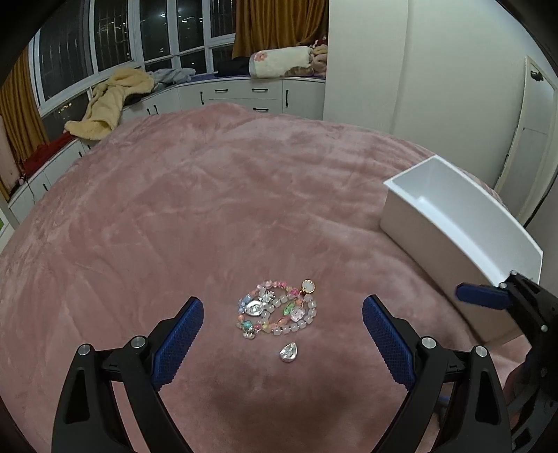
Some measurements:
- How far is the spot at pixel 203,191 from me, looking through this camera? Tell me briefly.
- The spot at pixel 203,191 is at a depth of 0.369 m.
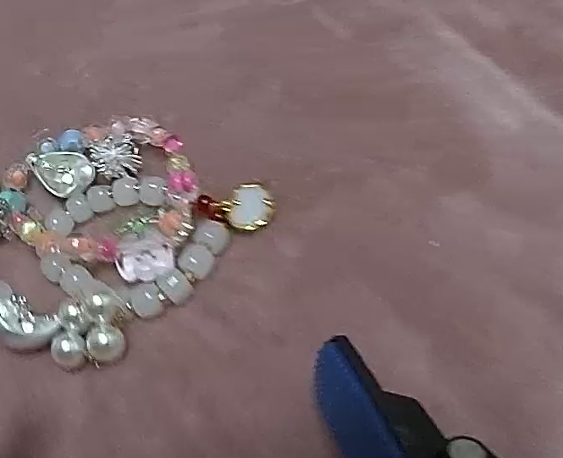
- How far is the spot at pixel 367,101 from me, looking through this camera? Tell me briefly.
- The spot at pixel 367,101 is at a depth of 0.190 m.
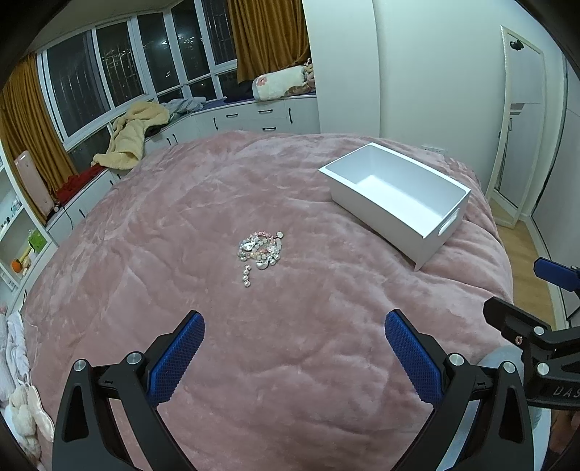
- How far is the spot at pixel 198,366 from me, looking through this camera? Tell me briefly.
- The spot at pixel 198,366 is at a depth of 0.317 m.
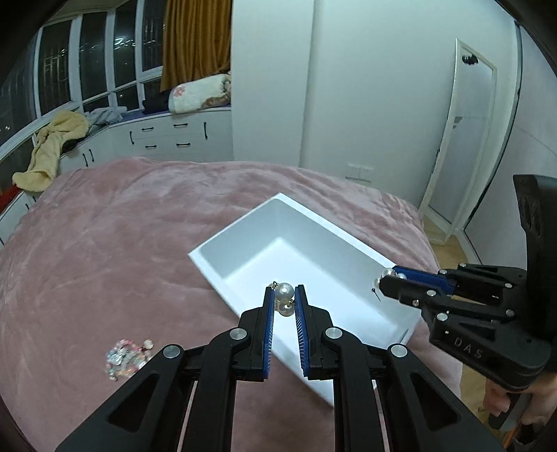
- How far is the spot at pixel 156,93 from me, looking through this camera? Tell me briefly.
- The spot at pixel 156,93 is at a depth of 1.613 m.
